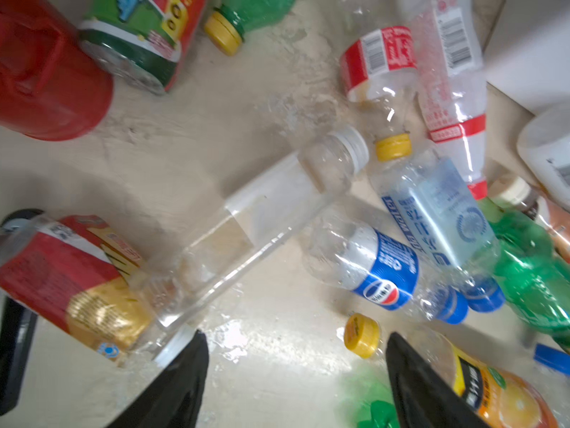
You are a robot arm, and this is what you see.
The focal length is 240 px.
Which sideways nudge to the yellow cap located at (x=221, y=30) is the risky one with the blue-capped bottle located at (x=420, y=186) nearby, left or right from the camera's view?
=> right
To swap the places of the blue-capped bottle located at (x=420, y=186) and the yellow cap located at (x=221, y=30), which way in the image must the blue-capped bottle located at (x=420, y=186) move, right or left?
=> left
